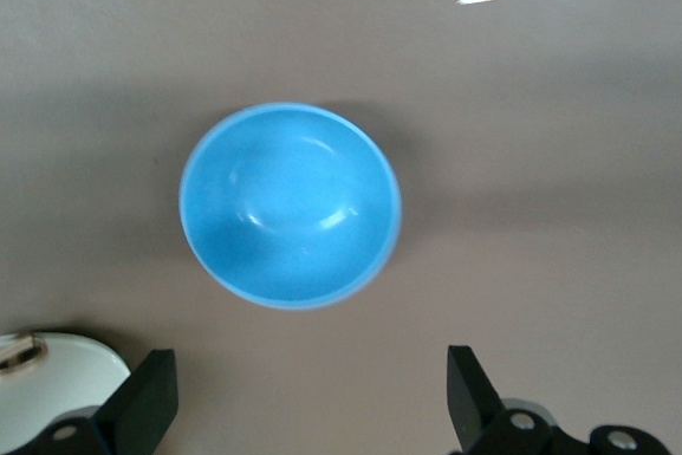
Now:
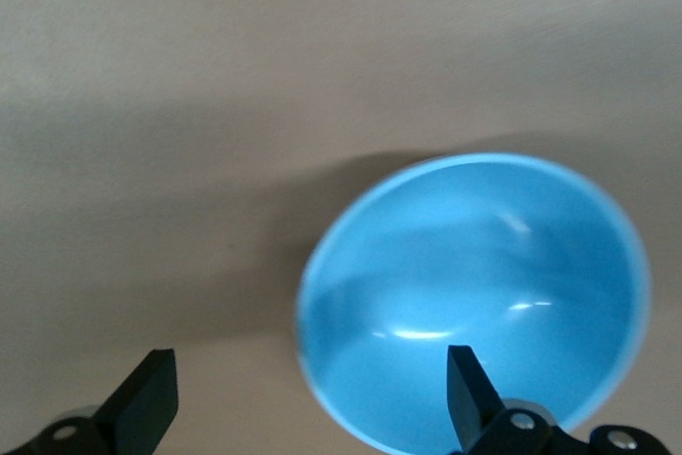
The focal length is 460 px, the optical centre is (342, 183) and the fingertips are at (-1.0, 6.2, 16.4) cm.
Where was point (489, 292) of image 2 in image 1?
[315, 203]
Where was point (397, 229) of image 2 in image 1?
[253, 147]
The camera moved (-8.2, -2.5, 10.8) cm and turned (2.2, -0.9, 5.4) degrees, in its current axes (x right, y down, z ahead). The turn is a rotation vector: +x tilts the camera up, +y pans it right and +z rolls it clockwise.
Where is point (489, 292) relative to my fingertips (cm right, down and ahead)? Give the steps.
Same point in image 1: (315, 203)
Lens distortion: small
Without the rotation = (315, 203) rotated by (-2.2, 0.9, -5.4) degrees = (325, 223)
Shift in x = 325 - 489 = -164 px
Pixels from centre = 325 - 342 = -17 px
Depth = (focal length * move right - pixels from centre * move ahead) / shift = (460 * (-8.2) - (-17) * 10.8) / (-164) = (-3772 - (-183.6)) / (-164) = -3588.4 / (-164) = 21.9 cm
Right of the camera = (x - centre x) * depth / focal length = (489 - 342) * 21.9 / 460 = 7.0 cm
Down from the camera = (y - centre y) * depth / focal length = (292 - 183) * 21.9 / 460 = 5.2 cm
Offset = (right, down, depth) - fingertips = (7.0, 5.2, 21.9) - (-1.0, 6.2, 16.4) = (8.0, -1.0, 5.5) cm
If I closed now, would that point be between the fingertips? no
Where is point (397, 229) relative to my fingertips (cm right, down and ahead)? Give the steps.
Same point in image 1: (253, 147)
Lens distortion: small
Without the rotation = (253, 147) rotated by (-2.2, 0.9, -5.4) degrees = (258, 173)
Shift in x = 258 - 397 = -139 px
Pixels from centre = 258 - 342 = -84 px
Depth = (focal length * move right - pixels from centre * move ahead) / shift = (460 * (-8.2) - (-84) * 10.8) / (-139) = (-3772 - (-907.2)) / (-139) = -2864.8 / (-139) = 20.6 cm
Right of the camera = (x - centre x) * depth / focal length = (397 - 342) * 20.6 / 460 = 2.5 cm
Down from the camera = (y - centre y) * depth / focal length = (229 - 183) * 20.6 / 460 = 2.1 cm
Offset = (right, down, depth) - fingertips = (2.5, 2.1, 20.6) - (-1.0, 6.2, 16.4) = (3.5, -4.1, 4.2) cm
If I closed now, would that point be between the fingertips? no
